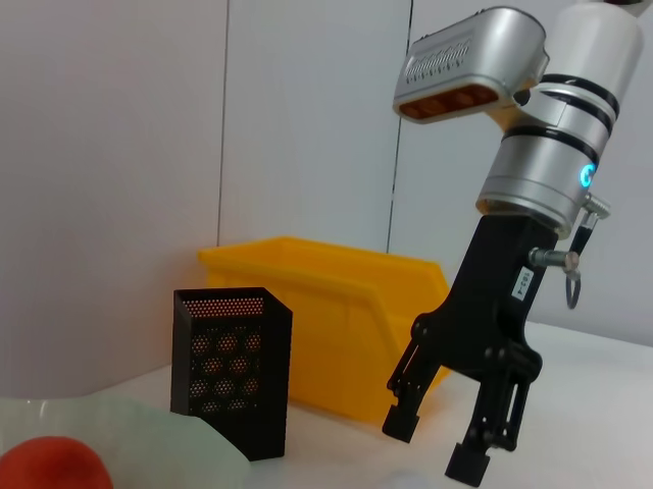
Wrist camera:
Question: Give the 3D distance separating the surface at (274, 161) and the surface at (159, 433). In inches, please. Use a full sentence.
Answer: In the real scene, the surface at (274, 161) and the surface at (159, 433) are separated by 15.3in, point to point.

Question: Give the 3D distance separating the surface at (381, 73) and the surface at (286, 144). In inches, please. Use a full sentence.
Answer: In the real scene, the surface at (381, 73) and the surface at (286, 144) are separated by 9.8in, point to point.

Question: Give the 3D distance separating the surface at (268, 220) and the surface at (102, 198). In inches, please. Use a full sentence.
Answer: In the real scene, the surface at (268, 220) and the surface at (102, 198) are separated by 9.4in, point to point.

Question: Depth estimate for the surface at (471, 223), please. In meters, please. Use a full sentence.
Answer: The range from the camera to the surface at (471, 223) is 0.915m.

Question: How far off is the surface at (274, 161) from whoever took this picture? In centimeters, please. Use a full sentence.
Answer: The distance between the lens and the surface at (274, 161) is 70.8cm.

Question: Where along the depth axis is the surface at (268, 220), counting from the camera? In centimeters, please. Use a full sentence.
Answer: From the lens, the surface at (268, 220) is about 71.6cm away.

